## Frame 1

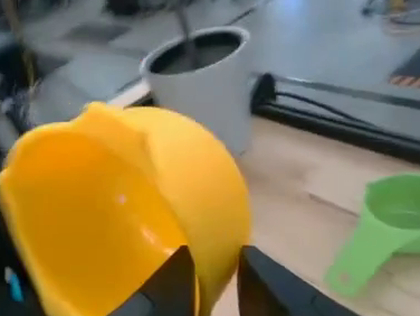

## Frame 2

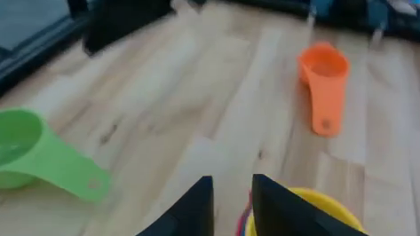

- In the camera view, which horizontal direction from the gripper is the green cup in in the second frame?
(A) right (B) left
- (B)
